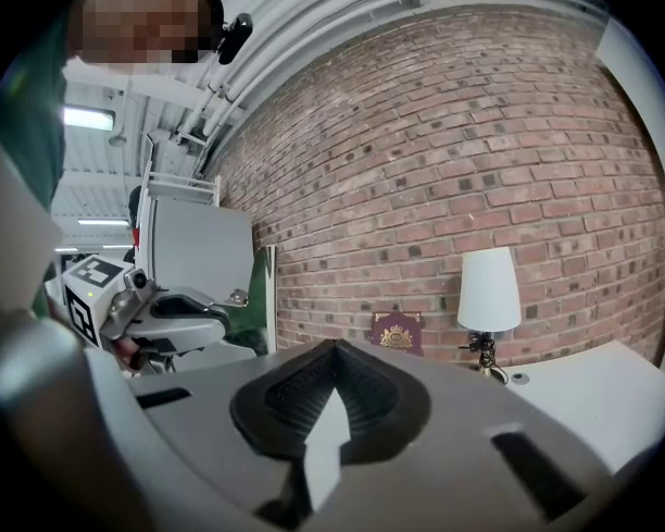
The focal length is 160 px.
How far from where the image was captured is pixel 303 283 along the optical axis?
0.765m

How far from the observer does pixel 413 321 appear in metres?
0.458

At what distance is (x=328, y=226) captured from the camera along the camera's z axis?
0.667 m

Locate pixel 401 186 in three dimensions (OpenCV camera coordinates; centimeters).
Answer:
(23.5, -26.8, 49.7)

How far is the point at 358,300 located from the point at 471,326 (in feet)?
1.275

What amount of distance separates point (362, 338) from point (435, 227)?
1.578 ft

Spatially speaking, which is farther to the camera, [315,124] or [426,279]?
[315,124]

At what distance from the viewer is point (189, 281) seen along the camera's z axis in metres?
0.574

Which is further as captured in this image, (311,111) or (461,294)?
(311,111)

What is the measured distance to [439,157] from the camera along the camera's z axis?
0.414 metres

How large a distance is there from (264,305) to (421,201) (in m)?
0.532

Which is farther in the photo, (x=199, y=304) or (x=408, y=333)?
(x=408, y=333)

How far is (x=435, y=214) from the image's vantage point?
44.9 cm

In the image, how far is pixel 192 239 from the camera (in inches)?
23.52

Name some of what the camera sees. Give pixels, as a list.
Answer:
- lamp (489, 302)

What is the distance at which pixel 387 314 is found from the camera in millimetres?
510

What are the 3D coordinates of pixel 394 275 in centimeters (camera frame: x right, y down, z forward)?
(21.2, 3.4, 53.6)

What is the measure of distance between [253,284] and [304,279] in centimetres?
61.0
